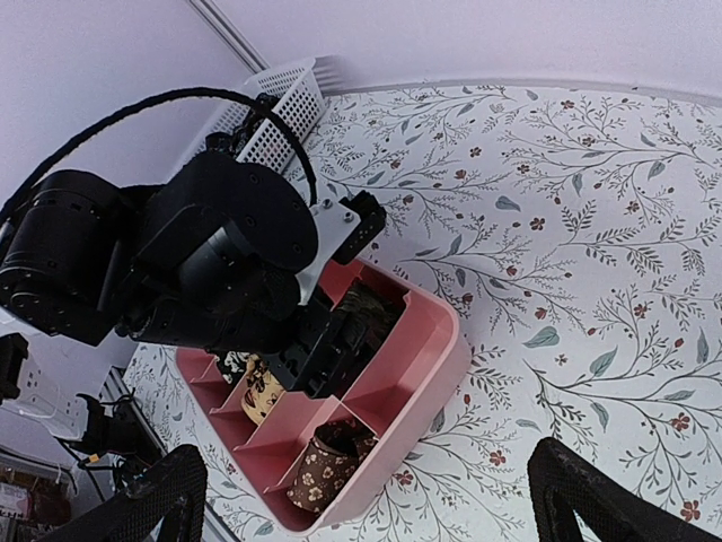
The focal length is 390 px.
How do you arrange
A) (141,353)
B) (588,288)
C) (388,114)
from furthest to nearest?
1. (141,353)
2. (388,114)
3. (588,288)

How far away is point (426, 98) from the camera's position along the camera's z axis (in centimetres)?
56.9

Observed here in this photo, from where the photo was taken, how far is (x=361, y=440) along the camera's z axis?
0.31m

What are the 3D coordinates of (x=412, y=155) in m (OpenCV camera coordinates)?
(0.069, -0.158, 0.522)

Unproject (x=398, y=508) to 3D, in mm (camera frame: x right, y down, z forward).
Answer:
(33, 222, 308)

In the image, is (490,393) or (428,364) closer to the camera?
(490,393)

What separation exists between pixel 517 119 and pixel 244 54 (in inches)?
24.45

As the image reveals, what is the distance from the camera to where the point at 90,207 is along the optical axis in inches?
6.32

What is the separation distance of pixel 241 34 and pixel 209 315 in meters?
0.77

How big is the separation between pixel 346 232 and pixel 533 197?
0.25 meters

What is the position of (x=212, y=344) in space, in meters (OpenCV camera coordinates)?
(-0.091, 0.046, 0.218)

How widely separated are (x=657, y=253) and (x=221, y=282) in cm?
36.6

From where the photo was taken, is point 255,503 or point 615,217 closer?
point 615,217

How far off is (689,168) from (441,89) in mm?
390

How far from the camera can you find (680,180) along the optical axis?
0.997ft

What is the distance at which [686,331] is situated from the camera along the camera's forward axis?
0.816 feet

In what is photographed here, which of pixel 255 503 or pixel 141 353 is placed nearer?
pixel 255 503

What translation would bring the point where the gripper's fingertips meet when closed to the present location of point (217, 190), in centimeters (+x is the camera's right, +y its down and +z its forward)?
(-6.0, -8.4, 5.3)

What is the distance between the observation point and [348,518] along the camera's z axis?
30.2 cm

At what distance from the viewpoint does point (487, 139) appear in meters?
0.47

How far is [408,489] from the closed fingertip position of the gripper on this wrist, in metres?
0.27

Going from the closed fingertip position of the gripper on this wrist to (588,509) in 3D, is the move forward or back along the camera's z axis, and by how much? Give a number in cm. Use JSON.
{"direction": "back", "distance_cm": 3.2}

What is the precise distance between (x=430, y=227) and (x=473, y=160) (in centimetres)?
10.7

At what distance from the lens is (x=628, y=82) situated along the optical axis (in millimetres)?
386

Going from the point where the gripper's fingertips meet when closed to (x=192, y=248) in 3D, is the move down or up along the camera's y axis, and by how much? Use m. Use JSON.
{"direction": "up", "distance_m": 0.061}

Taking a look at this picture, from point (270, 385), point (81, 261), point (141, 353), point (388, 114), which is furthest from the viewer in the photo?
point (141, 353)

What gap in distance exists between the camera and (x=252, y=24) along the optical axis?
2.162ft
